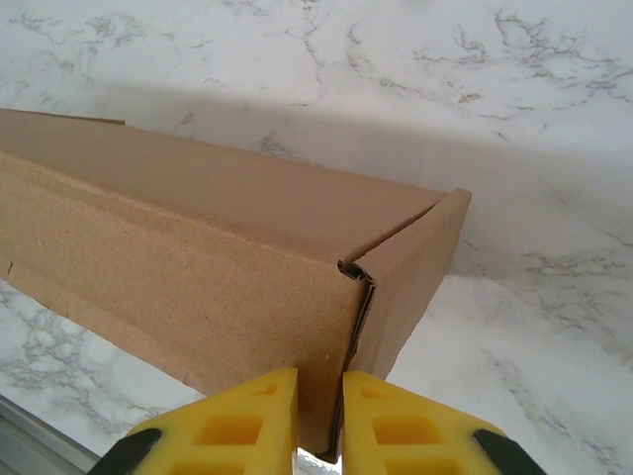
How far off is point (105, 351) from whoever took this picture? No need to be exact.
12 in
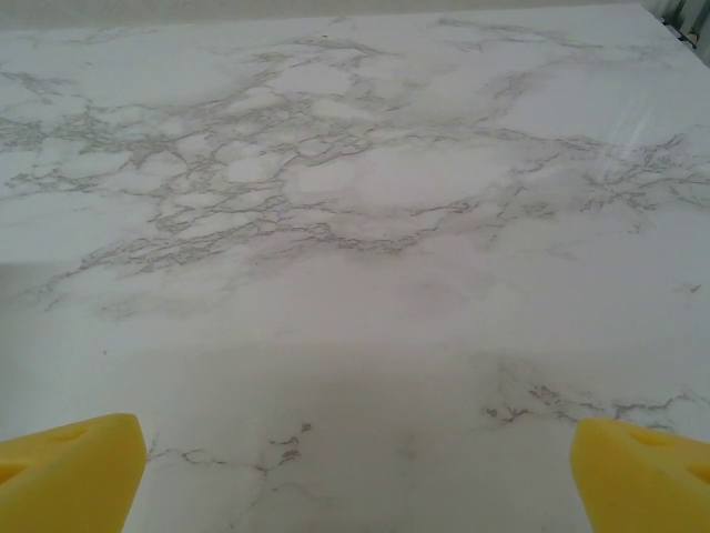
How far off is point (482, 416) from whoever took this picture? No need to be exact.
6 in
